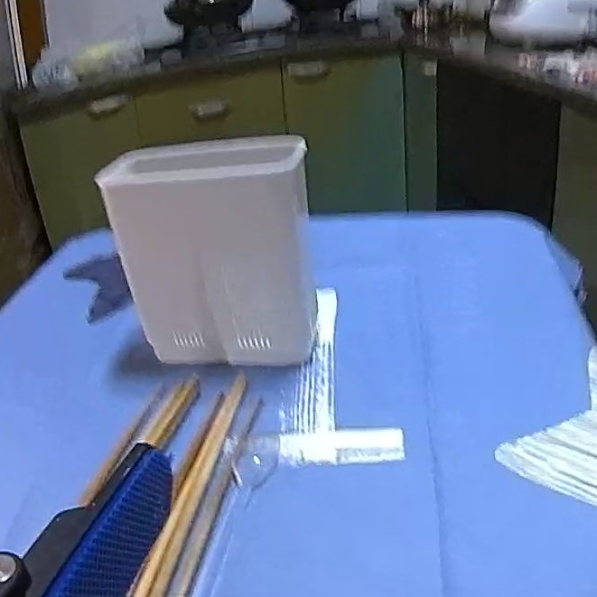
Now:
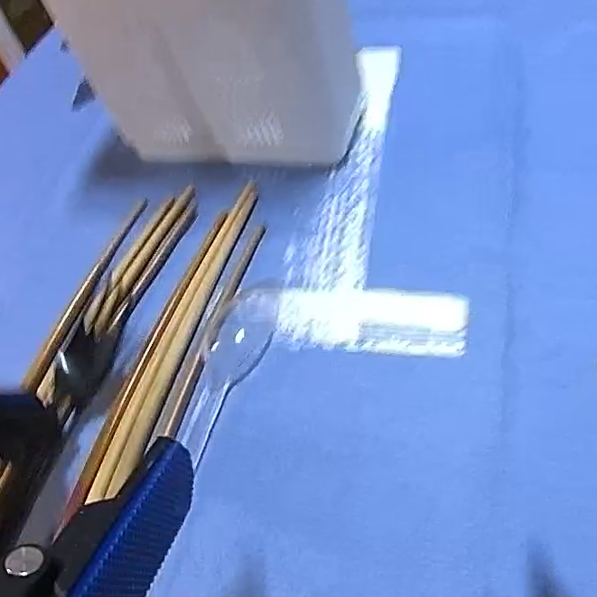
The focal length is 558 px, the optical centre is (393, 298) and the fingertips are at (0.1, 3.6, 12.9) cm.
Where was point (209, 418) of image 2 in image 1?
[240, 506]
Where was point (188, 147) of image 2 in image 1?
[199, 352]
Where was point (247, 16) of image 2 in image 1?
[257, 262]
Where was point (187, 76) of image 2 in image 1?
[208, 299]
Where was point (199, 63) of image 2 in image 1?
[219, 291]
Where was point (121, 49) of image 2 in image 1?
[164, 276]
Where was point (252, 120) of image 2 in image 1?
[249, 334]
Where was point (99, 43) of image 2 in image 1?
[149, 271]
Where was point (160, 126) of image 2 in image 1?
[180, 336]
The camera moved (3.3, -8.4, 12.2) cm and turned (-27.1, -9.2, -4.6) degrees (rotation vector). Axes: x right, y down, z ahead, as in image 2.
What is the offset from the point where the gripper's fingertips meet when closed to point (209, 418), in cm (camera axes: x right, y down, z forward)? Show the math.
Same point in image 1: (240, 506)
Lens distortion: too large to triangulate
Estimated depth ≈ 21.8 cm
Right of the camera ≈ -7.6 cm
Down from the camera ≈ 5.0 cm
From the fingertips = (right, down, depth) - fingertips = (-7.6, 5.0, 21.8) - (0.1, 3.6, 12.9) = (-7.7, 1.4, 8.9) cm
If I closed now, would that point be between the fingertips? no
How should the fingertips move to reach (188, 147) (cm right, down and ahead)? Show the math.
Same point in image 1: (199, 352)
Lens distortion: noticeable, but triangulation still works here
With the camera's turn undone = (199, 352) rotated by (27.1, 9.2, 4.6) degrees = (293, 67)
Shift in x = 293 - 188 = 105 px
Pixels from centre = 293 - 393 = -100 px
Depth = (focal length · move right - pixels from centre · move ahead) / shift = (558 · 3.3 - (-100) · 12.2) / 105 = (1841.4 - (-1220)) / 105 = 3061.4 / 105 = 29.2 cm
Right of the camera ≈ -11.5 cm
Down from the camera ≈ -8.5 cm
From the fingertips = (right, down, depth) - fingertips = (-11.5, -8.5, 29.2) - (0.1, 3.6, 12.9) = (-11.6, -12.1, 16.3) cm
If I closed now, would that point be between the fingertips? no
